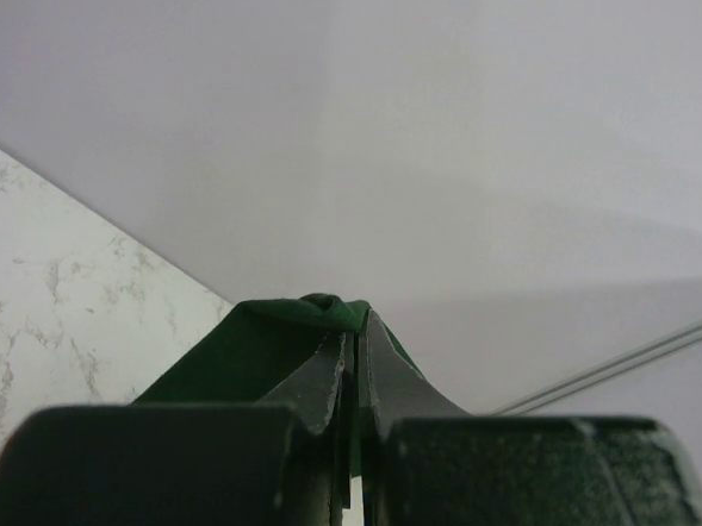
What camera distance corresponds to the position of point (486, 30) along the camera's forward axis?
57.6cm

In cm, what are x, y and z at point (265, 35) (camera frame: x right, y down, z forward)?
(-10.8, -28.9, 59.1)

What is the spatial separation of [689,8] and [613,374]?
0.71 meters

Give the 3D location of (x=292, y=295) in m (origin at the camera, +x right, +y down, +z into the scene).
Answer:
(-0.110, 0.062, 0.891)

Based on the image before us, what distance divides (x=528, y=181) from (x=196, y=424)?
749 mm

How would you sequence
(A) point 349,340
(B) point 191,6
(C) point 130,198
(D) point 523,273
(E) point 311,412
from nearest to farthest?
(E) point 311,412, (A) point 349,340, (B) point 191,6, (C) point 130,198, (D) point 523,273

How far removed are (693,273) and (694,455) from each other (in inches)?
13.00

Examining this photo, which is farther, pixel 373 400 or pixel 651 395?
pixel 651 395

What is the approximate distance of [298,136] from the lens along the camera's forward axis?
0.68 metres

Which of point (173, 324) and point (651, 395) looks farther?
point (651, 395)

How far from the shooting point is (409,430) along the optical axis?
0.03 metres

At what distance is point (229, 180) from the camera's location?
732 millimetres

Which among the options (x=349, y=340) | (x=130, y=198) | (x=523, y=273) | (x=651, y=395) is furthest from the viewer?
(x=651, y=395)

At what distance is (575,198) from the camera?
2.392 feet

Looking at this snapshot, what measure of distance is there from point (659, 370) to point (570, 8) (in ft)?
2.45

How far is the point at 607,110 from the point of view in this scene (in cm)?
63.4

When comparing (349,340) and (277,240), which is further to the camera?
(277,240)

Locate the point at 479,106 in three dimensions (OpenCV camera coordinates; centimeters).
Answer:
(17.8, -21.6, 64.0)

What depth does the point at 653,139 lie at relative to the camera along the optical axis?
0.66 m

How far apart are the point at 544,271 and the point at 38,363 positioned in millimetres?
786

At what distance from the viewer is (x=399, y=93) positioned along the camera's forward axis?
634mm

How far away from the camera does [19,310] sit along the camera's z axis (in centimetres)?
60.5

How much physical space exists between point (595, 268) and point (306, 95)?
58.0 cm
